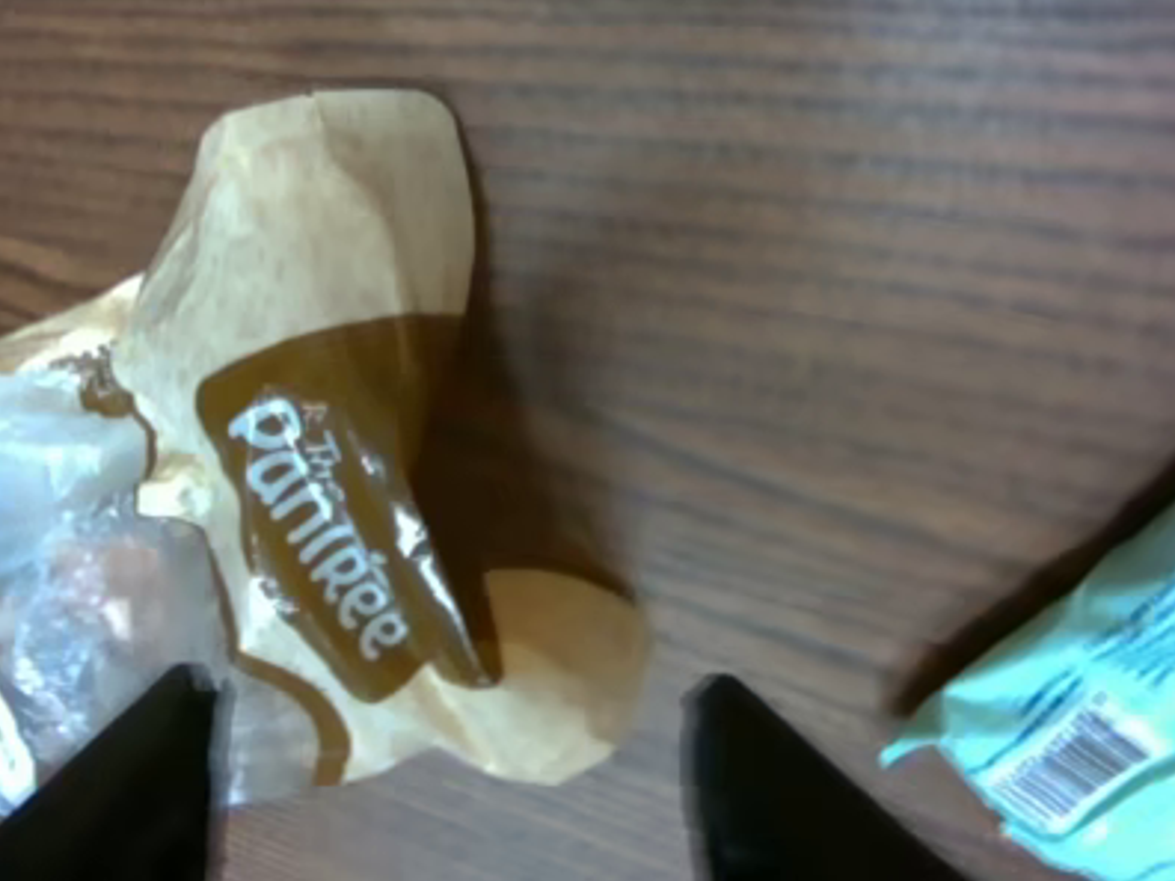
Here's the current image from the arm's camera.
the barcode range from camera = 170 millimetres.
the barcode span = 25 millimetres.
the barcode physical width = 13 millimetres.
